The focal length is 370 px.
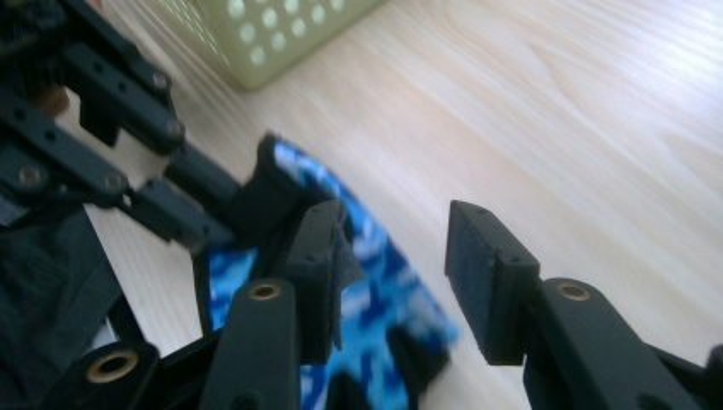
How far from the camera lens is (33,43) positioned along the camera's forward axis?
0.129 meters

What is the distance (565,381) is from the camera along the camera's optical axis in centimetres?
6.1

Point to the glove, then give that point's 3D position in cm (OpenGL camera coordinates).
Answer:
(375, 299), at (0.5, -3.4, -13.3)

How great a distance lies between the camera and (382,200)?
0.612 ft

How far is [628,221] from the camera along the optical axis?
0.544ft

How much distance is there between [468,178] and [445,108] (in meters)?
0.046

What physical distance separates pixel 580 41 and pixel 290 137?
0.177 meters

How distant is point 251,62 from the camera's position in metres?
0.212

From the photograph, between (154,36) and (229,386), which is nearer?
(229,386)

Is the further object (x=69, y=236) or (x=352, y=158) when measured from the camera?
(x=69, y=236)

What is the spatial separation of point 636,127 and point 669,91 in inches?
1.19

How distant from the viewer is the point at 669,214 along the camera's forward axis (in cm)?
16.5

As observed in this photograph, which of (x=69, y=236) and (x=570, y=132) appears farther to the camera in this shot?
(x=69, y=236)

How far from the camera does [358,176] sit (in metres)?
0.194

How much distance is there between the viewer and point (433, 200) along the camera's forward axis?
0.183 m

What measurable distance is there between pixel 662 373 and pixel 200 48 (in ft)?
0.940

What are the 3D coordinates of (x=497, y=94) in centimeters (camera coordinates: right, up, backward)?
(7.6, 6.1, -20.5)

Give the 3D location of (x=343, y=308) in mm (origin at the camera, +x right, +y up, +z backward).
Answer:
(-6, -37, -134)
